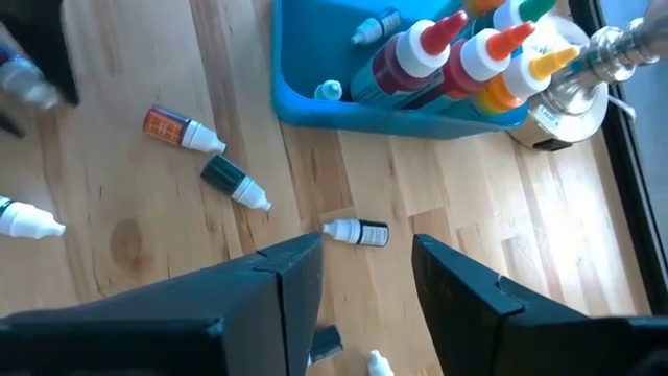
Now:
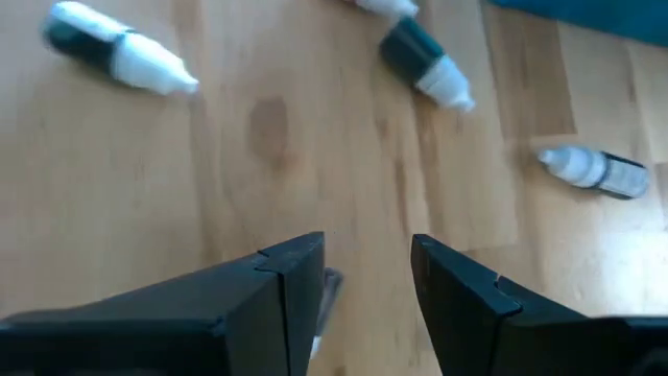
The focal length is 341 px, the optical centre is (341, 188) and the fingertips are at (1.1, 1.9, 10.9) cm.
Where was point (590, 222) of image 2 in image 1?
[367, 265]
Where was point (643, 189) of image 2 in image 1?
[386, 241]
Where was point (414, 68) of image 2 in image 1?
[228, 187]
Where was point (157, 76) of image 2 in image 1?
[31, 229]
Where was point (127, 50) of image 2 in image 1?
[8, 216]
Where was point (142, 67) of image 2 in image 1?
[20, 225]
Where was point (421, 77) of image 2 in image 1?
[233, 192]
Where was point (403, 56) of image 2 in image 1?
[218, 180]
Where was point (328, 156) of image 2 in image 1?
[173, 252]
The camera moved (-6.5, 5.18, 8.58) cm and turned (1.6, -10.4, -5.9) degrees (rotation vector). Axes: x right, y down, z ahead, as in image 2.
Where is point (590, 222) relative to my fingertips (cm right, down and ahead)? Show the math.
Match in image 1: (367, 265)
Lens distortion: small
Without the rotation = (367, 265) rotated by (-1.6, 10.4, 5.9) degrees = (422, 283)
Disparity in x = 422 − 590 = -168 px
Pixels from centre = 422 − 341 = 81 px
Depth = (focal length × move right − pixels from centre × move ahead) / disparity = (341 × (-6.5) − 81 × 8.58) / (-168) = (-2216.5 − 694.98) / (-168) = -2911.48 / (-168) = 17.3 cm
Right of the camera ≈ 12.8 cm
Down from the camera ≈ 1.8 cm
Offset = (right, down, depth) − fingertips = (12.8, 1.8, 17.3) − (1.1, 1.9, 10.9) = (11.7, -0.1, 6.4) cm
Between the fingers? no
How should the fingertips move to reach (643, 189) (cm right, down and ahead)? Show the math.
Match in image 1: (386, 241)
Lens distortion: small
Without the rotation = (386, 241) rotated by (-1.6, 10.4, 5.9) degrees = (445, 261)
Disparity in x = 445 − 643 = -198 px
Pixels from centre = 445 − 341 = 104 px
Depth = (focal length × move right − pixels from centre × move ahead) / disparity = (341 × (-6.5) − 104 × 8.58) / (-198) = (-2216.5 − 892.32) / (-198) = -3108.82 / (-198) = 15.7 cm
Right of the camera ≈ 14.1 cm
Down from the camera ≈ 0.0 cm
Offset = (right, down, depth) − fingertips = (14.1, 0.0, 15.7) − (1.1, 1.9, 10.9) = (13.0, -1.9, 4.8) cm
Between the fingers? no
